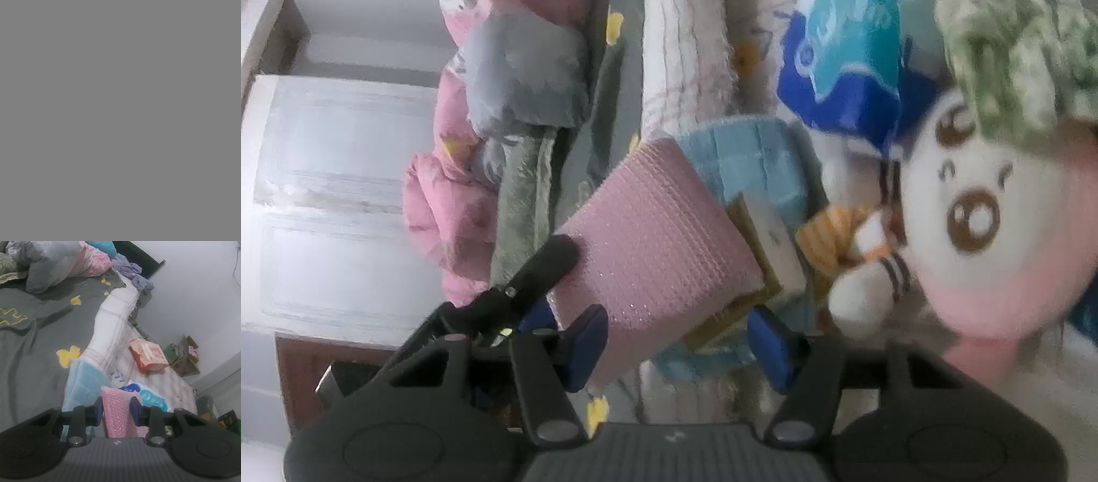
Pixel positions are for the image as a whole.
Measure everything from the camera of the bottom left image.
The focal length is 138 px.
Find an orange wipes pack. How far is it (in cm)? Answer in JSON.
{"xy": [148, 355], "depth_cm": 46.2}
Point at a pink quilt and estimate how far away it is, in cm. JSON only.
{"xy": [87, 265], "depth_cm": 49.1}
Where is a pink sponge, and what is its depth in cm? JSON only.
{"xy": [115, 413], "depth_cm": 13.3}
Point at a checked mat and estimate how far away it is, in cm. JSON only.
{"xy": [176, 385], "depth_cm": 61.8}
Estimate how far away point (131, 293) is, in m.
0.868
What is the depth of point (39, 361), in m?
0.199
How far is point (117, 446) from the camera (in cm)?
5.6
